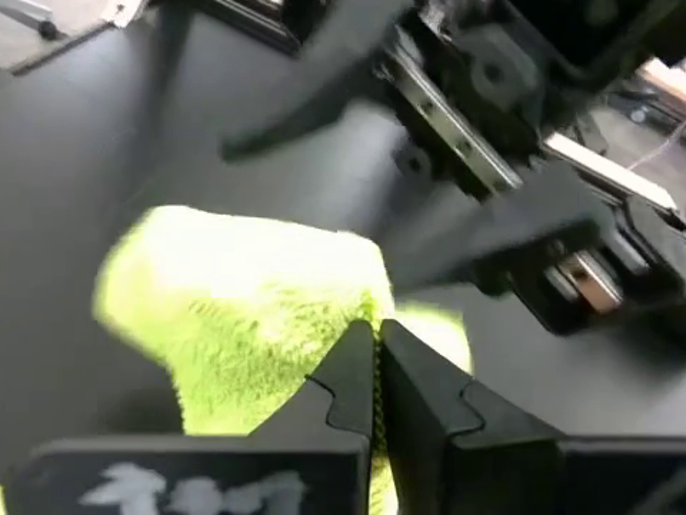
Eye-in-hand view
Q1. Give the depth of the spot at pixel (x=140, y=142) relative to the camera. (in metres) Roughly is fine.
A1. Roughly 0.34 m from the viewpoint.

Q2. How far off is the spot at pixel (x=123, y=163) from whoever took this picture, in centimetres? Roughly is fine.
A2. Maybe 32 cm.

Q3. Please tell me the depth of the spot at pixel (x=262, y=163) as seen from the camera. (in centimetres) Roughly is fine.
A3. Roughly 38 cm from the viewpoint.

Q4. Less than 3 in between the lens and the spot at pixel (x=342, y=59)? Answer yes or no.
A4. no

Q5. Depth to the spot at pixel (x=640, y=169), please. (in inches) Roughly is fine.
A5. Maybe 121 in.

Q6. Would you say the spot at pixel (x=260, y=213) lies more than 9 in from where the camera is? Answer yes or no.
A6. yes

